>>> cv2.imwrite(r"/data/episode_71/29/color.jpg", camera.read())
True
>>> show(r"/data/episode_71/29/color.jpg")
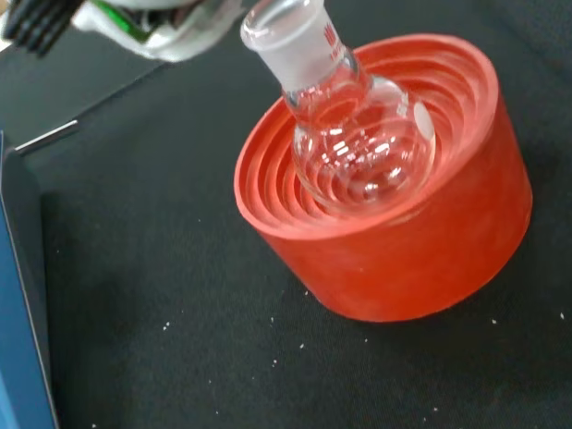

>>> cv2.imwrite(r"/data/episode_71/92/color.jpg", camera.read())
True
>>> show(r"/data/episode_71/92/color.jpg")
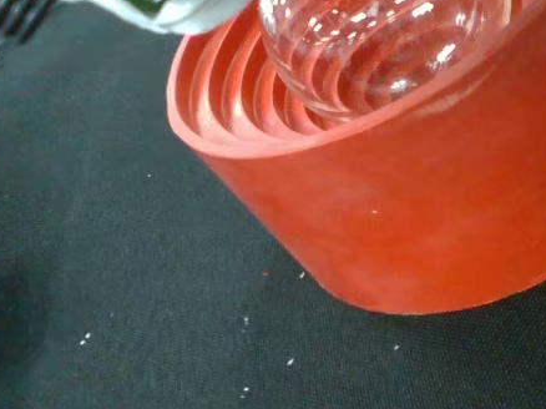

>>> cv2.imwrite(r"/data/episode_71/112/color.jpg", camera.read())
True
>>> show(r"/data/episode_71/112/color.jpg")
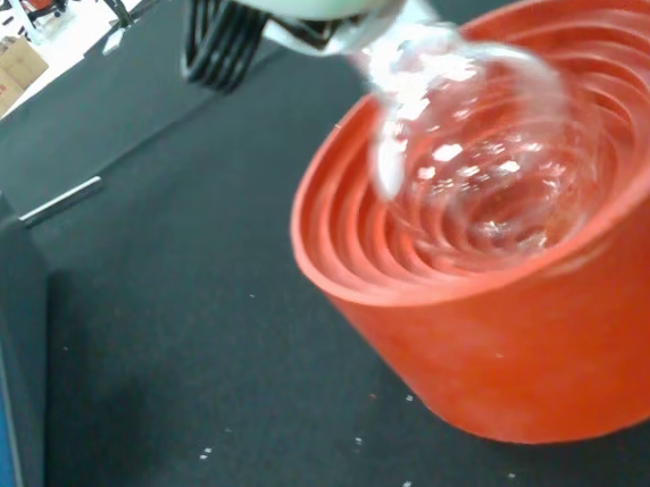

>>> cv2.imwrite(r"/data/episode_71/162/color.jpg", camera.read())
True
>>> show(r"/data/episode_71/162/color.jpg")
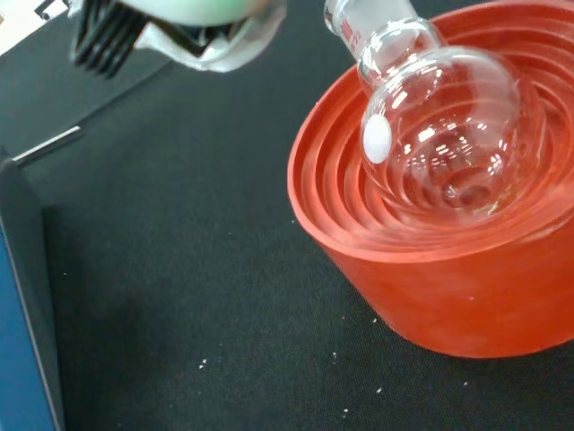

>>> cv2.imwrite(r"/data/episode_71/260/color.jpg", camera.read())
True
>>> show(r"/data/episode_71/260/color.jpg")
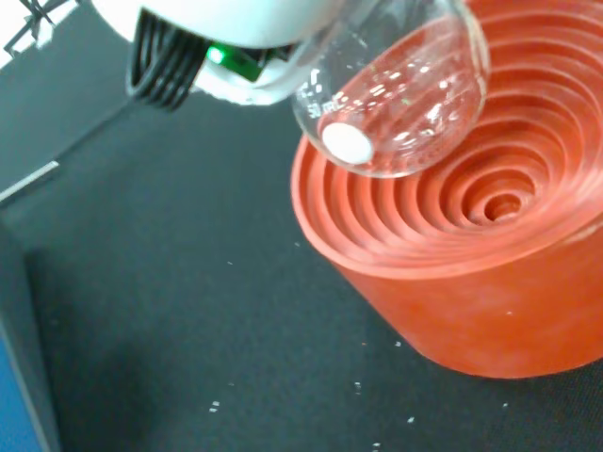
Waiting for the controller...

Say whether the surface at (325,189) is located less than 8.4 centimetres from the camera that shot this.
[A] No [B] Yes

A

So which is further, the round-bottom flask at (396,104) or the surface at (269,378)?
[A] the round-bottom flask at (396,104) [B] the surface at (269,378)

B

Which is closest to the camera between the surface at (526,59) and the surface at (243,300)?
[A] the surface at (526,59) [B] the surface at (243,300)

A

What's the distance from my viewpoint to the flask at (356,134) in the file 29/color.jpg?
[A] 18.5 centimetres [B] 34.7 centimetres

A

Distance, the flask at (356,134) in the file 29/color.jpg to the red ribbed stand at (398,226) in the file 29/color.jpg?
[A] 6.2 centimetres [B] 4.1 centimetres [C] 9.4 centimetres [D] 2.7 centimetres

B

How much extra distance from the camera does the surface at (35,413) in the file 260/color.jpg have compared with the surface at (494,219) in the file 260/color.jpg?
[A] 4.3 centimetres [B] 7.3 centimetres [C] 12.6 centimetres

A

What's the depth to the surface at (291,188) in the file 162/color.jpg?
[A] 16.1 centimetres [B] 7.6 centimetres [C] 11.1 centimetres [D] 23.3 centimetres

A

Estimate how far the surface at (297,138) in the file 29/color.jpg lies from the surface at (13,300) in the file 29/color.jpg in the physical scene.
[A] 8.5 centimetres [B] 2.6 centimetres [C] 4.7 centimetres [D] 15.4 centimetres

D

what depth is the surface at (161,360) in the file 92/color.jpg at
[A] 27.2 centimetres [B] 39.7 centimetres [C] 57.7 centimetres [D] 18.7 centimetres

D

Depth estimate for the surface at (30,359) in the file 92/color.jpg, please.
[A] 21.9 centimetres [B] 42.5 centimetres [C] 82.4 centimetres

A

